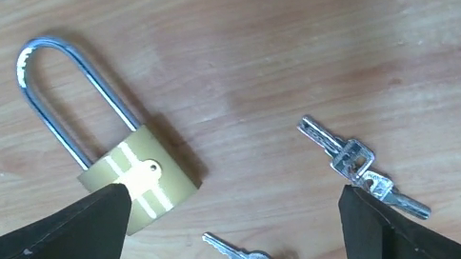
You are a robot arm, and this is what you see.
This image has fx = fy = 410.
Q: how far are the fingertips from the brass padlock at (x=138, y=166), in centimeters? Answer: 8.2 centimeters.
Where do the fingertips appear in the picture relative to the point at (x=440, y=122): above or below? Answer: Below.
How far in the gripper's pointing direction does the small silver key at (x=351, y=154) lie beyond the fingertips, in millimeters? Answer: 44 millimeters.
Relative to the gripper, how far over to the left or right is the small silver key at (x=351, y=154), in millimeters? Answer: Right 58 millimeters.
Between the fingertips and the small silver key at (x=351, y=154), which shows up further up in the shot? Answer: The small silver key at (x=351, y=154).
